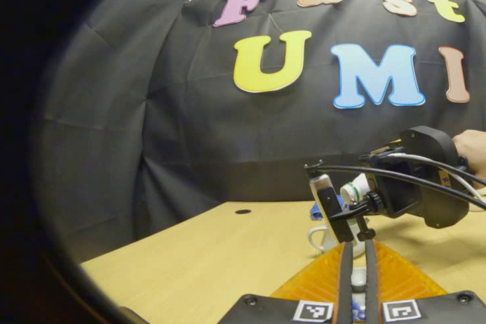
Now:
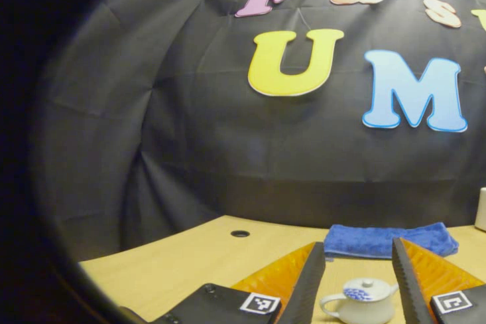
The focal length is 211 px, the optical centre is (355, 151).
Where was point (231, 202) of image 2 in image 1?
[231, 188]
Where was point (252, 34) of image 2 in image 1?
[231, 42]
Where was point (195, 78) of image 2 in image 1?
[186, 85]
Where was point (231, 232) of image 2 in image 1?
[235, 212]
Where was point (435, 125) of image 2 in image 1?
[396, 101]
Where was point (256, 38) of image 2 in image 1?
[236, 45]
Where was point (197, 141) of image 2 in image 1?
[196, 139]
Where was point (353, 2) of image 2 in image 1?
[317, 4]
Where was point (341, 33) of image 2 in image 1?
[309, 33]
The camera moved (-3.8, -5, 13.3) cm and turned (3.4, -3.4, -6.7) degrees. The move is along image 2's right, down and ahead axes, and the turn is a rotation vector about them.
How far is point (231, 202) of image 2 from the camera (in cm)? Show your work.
Match in image 1: (231, 188)
Lens distortion: too large to triangulate
Depth: about 65.8 cm
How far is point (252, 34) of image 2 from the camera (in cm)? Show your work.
Match in image 1: (231, 42)
Lens distortion: too large to triangulate
Depth: about 69.8 cm
